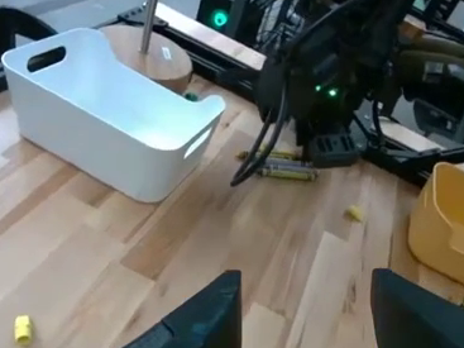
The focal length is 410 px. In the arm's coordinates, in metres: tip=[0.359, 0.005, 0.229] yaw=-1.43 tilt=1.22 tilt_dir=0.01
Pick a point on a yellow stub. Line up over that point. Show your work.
Yellow stub: pixel (22, 322)
Going straight down, the gripper lands: below the image
Gap right in the image ≈ -0.127 m
Gap up in the image ≈ 0.105 m
Image right, in the arm's axes = (cos(yaw), sin(yaw)) = (cos(-1.43), sin(-1.43)) = (0.140, -0.990)
Image up, in the arm's axes = (-sin(yaw), cos(yaw)) = (0.990, 0.140)
Move = gap right × image right + gap up × image up = -0.127 × (0.140, -0.990) + 0.105 × (0.990, 0.140) = (0.086, 0.140) m
Goal = tip + move = (0.359, 0.005) + (0.086, 0.140) = (0.445, 0.145) m
Distance to move = √(0.086² + 0.140²) = 0.164 m
Lined up before the move (within 0.02 m)? 0.164 ≥ 0.02, so no
